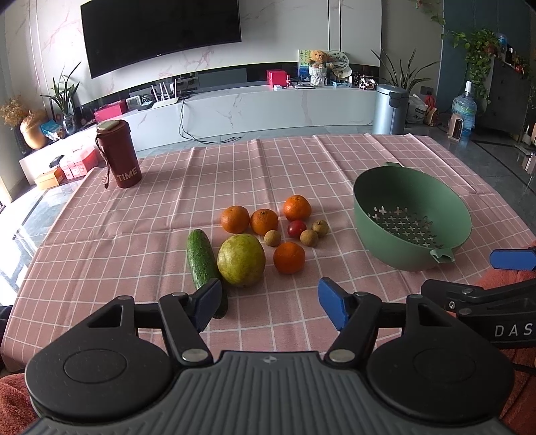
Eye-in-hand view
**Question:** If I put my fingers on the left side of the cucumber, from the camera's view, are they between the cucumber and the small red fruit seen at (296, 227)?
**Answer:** no

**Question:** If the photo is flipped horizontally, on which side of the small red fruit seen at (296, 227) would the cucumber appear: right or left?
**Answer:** right

